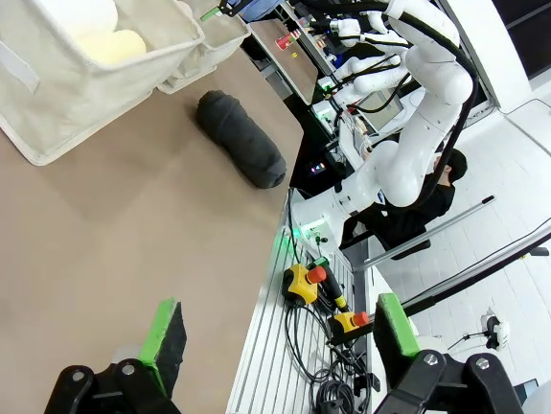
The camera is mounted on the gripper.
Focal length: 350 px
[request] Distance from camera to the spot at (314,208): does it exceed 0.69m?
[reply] yes
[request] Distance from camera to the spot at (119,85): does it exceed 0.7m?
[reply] no
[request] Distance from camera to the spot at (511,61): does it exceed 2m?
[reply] yes
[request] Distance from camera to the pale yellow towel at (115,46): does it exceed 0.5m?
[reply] no
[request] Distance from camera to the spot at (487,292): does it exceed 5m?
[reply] no
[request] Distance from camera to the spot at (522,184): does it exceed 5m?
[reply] no
